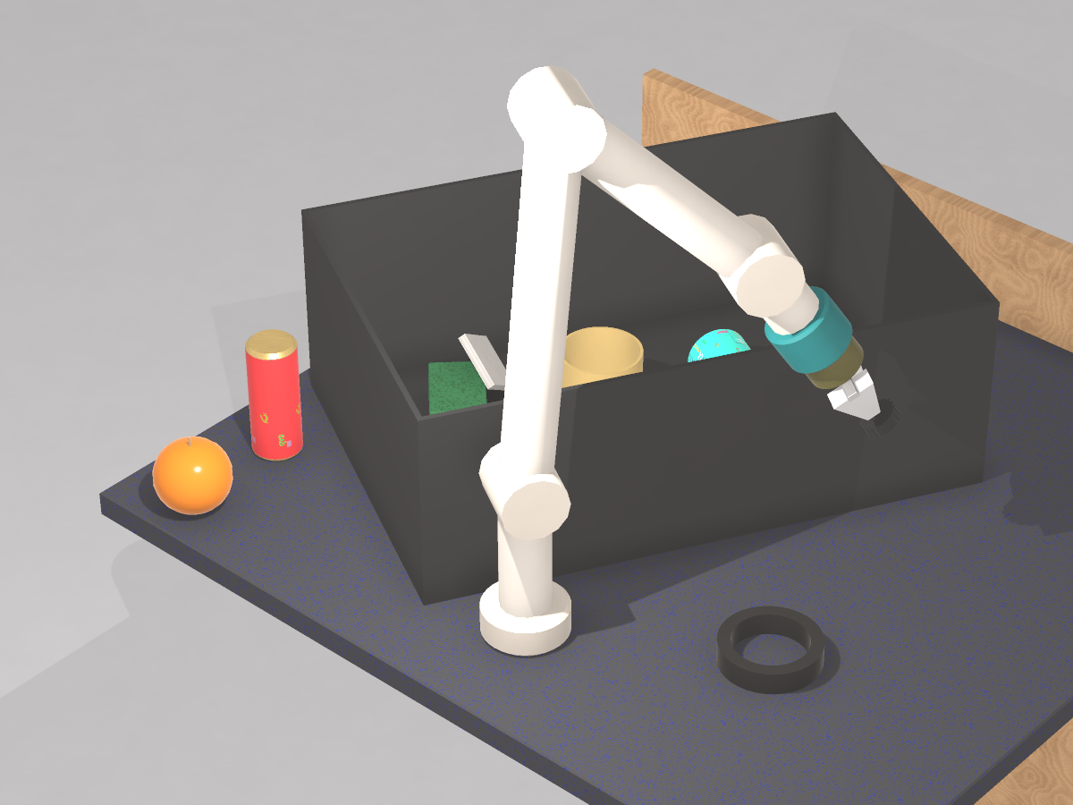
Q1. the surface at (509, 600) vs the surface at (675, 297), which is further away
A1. The surface at (675, 297)

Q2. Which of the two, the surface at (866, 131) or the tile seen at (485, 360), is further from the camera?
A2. The surface at (866, 131)

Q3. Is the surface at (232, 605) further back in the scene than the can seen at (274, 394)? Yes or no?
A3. Yes

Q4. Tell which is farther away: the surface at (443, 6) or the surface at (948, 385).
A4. The surface at (443, 6)

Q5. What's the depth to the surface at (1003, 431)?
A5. 327 cm

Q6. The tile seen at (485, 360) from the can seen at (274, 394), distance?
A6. 24 cm

